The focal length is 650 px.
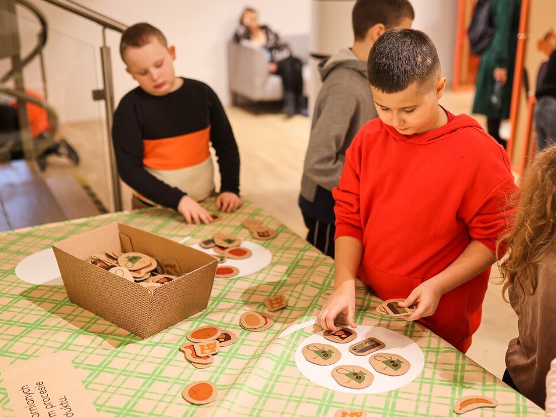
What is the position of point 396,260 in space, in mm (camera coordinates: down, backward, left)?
(118, -1462, -267)

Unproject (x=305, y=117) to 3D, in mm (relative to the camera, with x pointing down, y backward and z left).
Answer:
(-918, -6591, -282)

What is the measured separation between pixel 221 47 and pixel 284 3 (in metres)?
0.85

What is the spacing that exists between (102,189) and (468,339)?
8.12 feet

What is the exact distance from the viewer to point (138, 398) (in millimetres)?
1179

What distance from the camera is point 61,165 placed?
14.0 ft

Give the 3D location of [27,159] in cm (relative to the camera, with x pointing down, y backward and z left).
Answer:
(-30, -408, 154)

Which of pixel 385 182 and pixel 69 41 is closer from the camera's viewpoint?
pixel 385 182

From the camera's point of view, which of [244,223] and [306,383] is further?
[244,223]

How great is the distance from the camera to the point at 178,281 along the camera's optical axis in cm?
136

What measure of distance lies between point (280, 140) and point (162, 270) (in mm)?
4310

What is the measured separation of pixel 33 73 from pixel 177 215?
89.5 inches

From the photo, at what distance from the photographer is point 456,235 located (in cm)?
143

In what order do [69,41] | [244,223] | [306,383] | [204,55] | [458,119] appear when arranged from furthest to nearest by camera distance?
[204,55] → [69,41] → [244,223] → [458,119] → [306,383]

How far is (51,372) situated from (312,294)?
22.8 inches

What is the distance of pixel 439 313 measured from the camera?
149cm

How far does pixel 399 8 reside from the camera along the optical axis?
1993 mm

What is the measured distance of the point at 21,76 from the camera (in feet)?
12.9

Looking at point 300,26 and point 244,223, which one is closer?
point 244,223

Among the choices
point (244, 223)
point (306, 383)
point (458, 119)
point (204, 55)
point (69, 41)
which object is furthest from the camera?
point (204, 55)

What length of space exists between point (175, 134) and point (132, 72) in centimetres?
23

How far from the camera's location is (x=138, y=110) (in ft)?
6.68

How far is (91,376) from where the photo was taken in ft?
4.10
